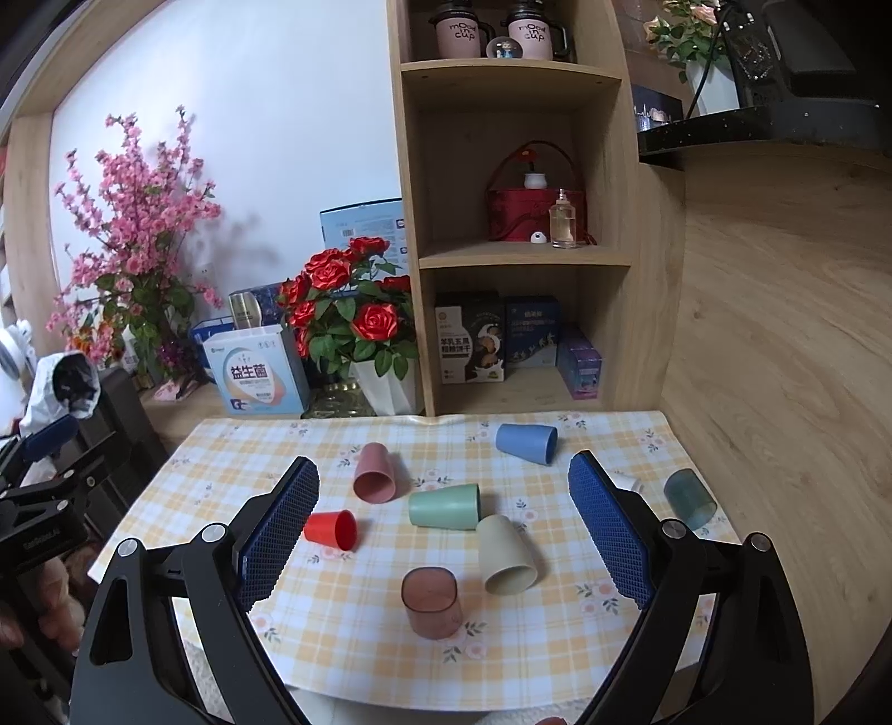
In a horizontally flipped copy of this photo, is the pink cup at (373, 484) to the left or right of the blue cup at (534, 444)?
right
Suppose the image were accidentally flipped horizontally. Would the blue cup at (534, 444) then show up to the right or left of the pink cup at (373, 484)?
left
